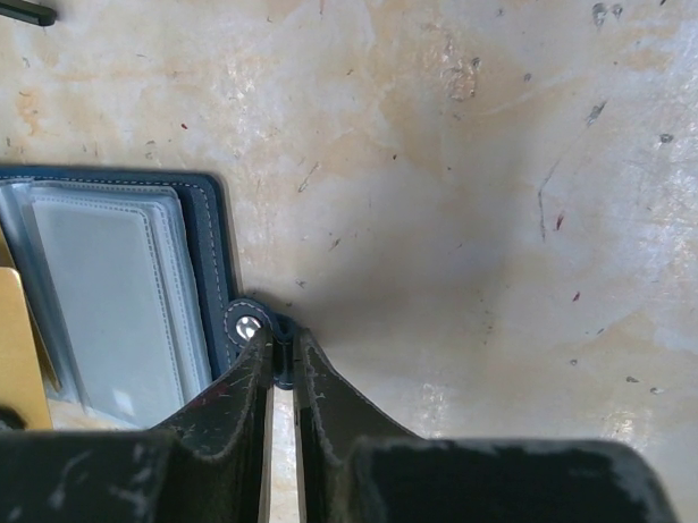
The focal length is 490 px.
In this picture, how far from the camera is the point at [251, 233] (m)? 0.140 meters
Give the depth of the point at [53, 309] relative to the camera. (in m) 0.168 meters
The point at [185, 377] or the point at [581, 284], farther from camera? the point at [185, 377]
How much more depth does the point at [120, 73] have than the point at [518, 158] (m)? 0.023 meters
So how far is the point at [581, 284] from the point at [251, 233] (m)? 0.085 meters
